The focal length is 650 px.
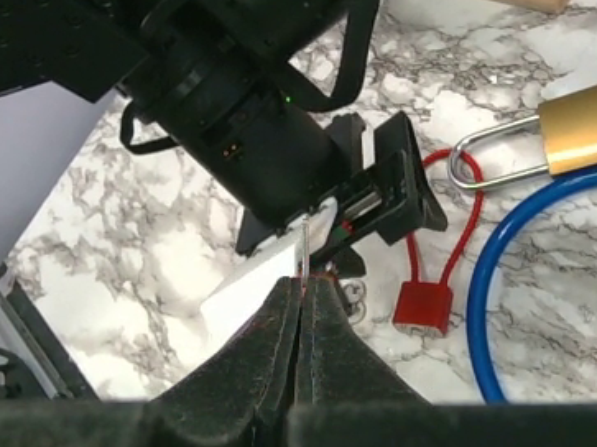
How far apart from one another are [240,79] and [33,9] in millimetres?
91

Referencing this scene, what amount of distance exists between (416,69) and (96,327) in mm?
387

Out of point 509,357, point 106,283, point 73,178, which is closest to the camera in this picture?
point 509,357

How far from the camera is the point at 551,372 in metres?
0.370

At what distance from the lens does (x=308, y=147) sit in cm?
30.7

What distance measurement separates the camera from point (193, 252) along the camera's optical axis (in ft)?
1.952

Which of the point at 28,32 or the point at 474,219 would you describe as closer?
the point at 28,32

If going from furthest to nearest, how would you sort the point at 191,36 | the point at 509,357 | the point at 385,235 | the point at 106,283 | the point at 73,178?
the point at 73,178, the point at 106,283, the point at 509,357, the point at 385,235, the point at 191,36

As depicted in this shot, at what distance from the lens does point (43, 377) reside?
0.657 m

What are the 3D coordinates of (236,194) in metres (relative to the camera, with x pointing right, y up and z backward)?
(-0.030, 0.014, -0.317)

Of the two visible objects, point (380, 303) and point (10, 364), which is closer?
point (380, 303)

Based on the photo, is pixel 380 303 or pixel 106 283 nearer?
pixel 380 303

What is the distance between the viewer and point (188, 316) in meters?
0.567

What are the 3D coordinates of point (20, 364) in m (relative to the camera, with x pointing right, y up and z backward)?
(-0.282, -0.143, -0.674)

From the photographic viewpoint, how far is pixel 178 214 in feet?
2.067

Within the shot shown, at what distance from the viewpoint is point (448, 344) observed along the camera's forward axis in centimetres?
41.5

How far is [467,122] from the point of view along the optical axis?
47.3 centimetres

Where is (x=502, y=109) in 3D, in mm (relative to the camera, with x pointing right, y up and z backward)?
(148, 83, -459)

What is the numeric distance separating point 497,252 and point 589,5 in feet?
0.647

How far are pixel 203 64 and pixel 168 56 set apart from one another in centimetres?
1.5

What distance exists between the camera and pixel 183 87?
0.279 metres

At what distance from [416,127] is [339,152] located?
19.7cm

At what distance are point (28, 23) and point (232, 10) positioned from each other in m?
0.076
